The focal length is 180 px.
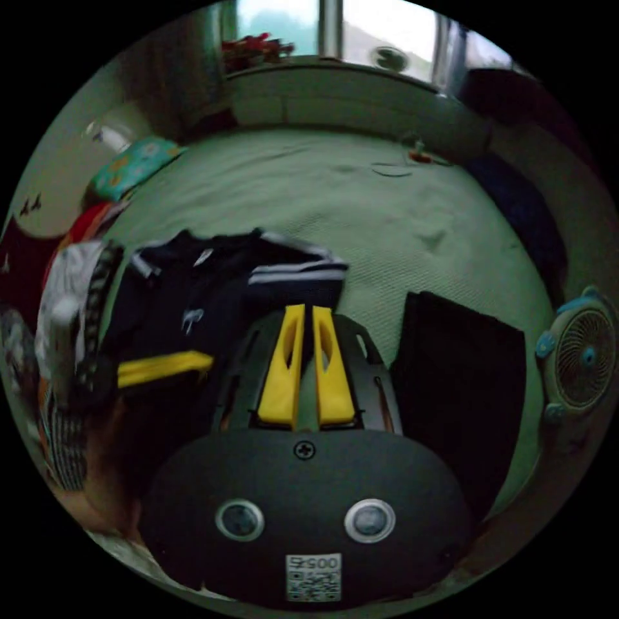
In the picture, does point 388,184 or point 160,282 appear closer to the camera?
point 160,282

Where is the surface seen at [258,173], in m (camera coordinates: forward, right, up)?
(0.464, -0.172, 0.451)

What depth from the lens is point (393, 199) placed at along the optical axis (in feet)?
1.340

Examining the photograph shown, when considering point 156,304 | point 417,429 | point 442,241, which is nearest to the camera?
point 417,429

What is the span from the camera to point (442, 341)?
211 millimetres

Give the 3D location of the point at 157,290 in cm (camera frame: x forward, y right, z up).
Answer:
(28.7, -31.8, 4.8)

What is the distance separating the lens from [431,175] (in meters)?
0.516

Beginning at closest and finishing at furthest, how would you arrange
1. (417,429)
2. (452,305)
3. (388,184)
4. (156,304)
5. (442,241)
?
(417,429)
(452,305)
(156,304)
(442,241)
(388,184)

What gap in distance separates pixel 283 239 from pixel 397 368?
0.907ft

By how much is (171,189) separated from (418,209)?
0.855 m

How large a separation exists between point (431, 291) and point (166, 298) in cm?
49.9

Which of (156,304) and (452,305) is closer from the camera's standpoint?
(452,305)

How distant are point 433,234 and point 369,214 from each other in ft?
0.545

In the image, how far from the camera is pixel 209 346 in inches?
9.82

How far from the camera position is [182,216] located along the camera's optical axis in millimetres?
377

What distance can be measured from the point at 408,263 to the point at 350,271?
12.0cm

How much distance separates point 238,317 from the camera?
263 mm

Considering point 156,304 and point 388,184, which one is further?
point 388,184

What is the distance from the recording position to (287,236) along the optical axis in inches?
13.12

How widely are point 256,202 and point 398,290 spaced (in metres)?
0.385

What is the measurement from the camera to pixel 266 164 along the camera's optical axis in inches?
19.71

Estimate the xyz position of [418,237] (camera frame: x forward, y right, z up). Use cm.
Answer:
(34.3, 23.7, 17.1)

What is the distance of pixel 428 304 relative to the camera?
0.227 metres
